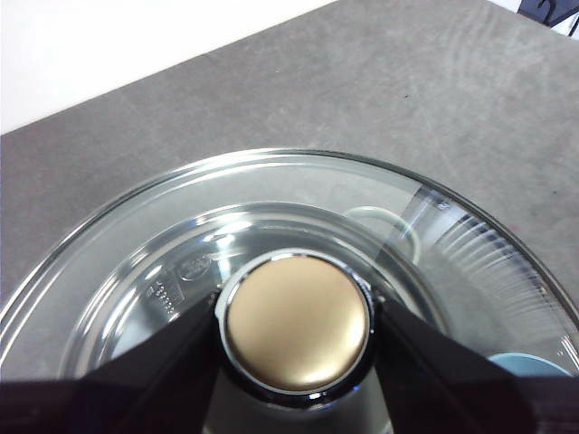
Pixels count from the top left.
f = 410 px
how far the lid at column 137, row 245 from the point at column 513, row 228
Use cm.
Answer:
43.7 cm or so.
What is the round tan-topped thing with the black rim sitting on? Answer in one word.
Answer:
Lid
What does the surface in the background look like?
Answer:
It is a plain, grey surface with a white area beyond its edge.
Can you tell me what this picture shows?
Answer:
It shows a close-up of a round, clear lid with a tan-topped, black-rimmed knob, with a grey surface behind it.
